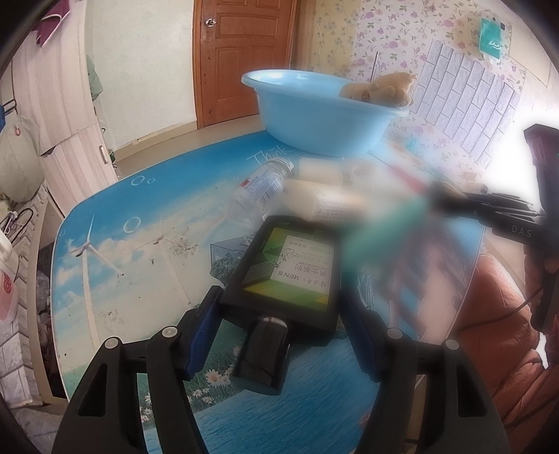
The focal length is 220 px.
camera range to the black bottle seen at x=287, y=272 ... 112 mm
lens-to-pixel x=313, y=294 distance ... 103 mm
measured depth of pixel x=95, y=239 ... 160 mm
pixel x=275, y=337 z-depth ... 88 mm
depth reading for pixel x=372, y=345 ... 68 mm
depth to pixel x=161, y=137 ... 1297 mm
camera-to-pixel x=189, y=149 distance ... 1260 mm
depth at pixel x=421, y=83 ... 877 mm
